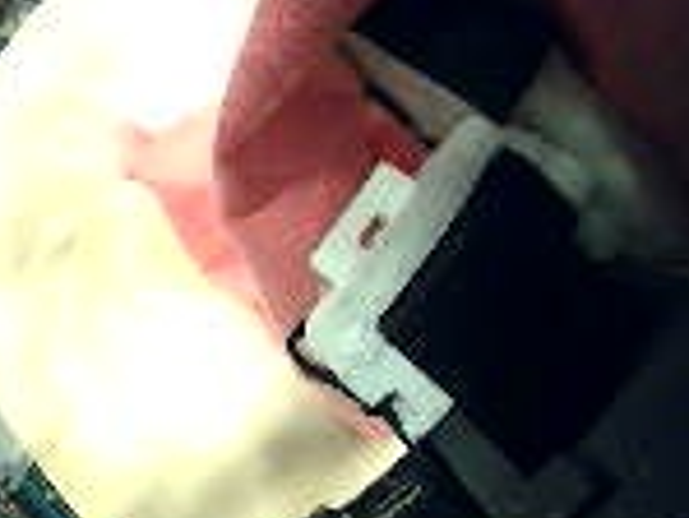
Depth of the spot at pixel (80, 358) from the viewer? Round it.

That's 26 cm.

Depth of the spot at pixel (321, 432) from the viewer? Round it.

That's 25 cm.

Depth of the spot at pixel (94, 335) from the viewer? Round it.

That's 26 cm.

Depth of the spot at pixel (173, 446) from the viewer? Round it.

That's 24 cm.

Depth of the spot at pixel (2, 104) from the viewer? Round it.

That's 32 cm.

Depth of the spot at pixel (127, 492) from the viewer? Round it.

That's 23 cm.

